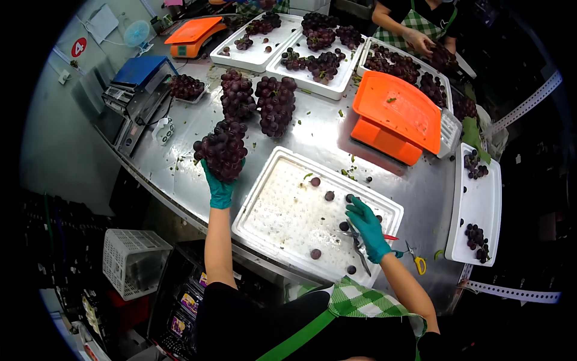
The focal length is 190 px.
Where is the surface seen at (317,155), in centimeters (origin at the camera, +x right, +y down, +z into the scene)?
(5.2, -9.1, 56.1)

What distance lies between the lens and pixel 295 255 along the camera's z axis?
485 mm

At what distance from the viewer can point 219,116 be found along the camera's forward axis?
1.961 ft

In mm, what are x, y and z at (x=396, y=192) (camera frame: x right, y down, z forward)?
(310, 25, 546)

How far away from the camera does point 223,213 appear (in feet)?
1.396

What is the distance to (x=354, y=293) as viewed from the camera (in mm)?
244

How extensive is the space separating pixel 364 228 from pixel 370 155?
29.9 cm

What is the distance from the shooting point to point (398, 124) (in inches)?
18.44

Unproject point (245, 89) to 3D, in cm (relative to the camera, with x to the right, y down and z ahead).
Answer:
(-16.9, -29.5, 49.4)

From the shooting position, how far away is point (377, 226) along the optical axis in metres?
0.366

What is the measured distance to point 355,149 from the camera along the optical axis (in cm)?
57.2

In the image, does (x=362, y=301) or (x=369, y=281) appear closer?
(x=362, y=301)

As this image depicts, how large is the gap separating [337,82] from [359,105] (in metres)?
0.209

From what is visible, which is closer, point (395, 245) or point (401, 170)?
point (395, 245)

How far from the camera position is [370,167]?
0.557 metres

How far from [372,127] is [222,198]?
0.462 metres

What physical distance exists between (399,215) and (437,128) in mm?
327

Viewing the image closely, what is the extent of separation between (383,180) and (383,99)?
25.9 centimetres

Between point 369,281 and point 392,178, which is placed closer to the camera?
point 369,281

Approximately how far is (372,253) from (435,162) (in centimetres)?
52.0

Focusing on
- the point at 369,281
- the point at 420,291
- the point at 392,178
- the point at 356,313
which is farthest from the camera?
the point at 392,178

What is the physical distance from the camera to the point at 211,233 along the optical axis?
1.275 feet

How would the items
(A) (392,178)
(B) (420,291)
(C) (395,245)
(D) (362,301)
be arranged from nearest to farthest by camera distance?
(D) (362,301) < (B) (420,291) < (C) (395,245) < (A) (392,178)
